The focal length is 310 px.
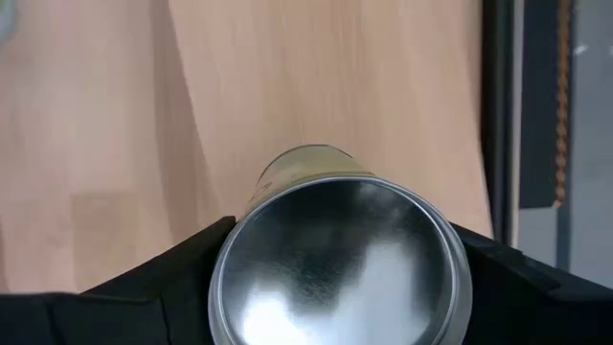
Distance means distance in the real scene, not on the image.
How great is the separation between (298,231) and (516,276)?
51 mm

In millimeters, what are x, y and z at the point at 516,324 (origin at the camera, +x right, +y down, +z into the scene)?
(45, 32, 65)

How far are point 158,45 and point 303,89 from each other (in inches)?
4.80

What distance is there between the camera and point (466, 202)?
23.9cm

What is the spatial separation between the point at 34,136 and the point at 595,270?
5.715 feet

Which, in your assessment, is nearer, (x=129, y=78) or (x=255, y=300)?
(x=255, y=300)

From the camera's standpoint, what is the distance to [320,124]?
21.6cm

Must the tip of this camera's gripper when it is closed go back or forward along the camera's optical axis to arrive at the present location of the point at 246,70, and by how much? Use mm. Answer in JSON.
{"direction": "forward", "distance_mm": 96}

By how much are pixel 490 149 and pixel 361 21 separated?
0.155 m

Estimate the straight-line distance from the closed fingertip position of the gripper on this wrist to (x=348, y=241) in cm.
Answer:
2.4

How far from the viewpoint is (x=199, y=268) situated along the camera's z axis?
0.075 meters

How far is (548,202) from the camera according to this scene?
1109 mm

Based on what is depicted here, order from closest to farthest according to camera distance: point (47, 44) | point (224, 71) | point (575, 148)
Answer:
point (224, 71)
point (47, 44)
point (575, 148)

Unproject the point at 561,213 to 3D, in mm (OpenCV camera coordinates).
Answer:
(1000, 148, 1192)

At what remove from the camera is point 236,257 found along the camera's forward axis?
0.268 feet

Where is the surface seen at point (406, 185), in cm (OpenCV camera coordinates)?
(7.6, 0.8, 22.9)

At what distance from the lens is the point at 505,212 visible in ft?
0.888

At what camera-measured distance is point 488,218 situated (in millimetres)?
245

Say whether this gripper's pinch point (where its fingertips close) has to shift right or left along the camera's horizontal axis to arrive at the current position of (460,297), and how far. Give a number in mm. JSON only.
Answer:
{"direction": "right", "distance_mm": 32}

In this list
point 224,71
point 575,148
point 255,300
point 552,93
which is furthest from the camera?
point 575,148

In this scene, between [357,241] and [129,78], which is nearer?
[357,241]

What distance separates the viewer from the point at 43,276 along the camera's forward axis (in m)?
0.233

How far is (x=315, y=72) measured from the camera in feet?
0.699

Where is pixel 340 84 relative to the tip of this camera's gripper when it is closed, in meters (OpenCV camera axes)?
(0.015, -0.081, 0.107)

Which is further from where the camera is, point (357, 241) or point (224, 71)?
point (224, 71)

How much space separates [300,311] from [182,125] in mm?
201

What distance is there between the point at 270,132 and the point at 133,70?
0.122m
